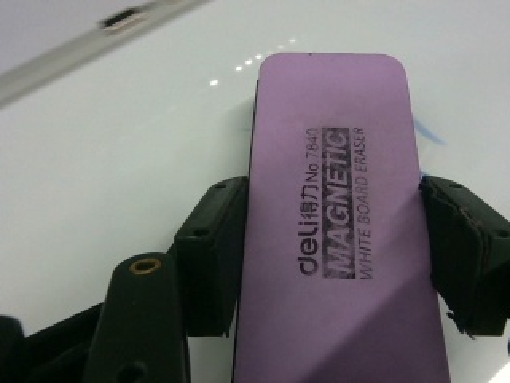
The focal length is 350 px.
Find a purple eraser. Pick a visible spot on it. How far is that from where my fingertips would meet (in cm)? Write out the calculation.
Where the fingertips would meet: at (332, 211), depth: about 11.2 cm
Purple eraser: at (340, 323), depth: about 7.7 cm
Ahead = object depth - fingertip depth = 7.7 - 11.2 = -3.5 cm
Right of the fingertips: about -0.2 cm
Down from the fingertips: about 2.3 cm
Distance = sqrt(ahead^2 + right^2 + down^2) = sqrt((-3.5)^2 + (-0.2)^2 + 2.3^2) = 4.2 cm
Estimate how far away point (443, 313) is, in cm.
9.8
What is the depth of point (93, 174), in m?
0.13
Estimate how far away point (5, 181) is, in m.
0.13
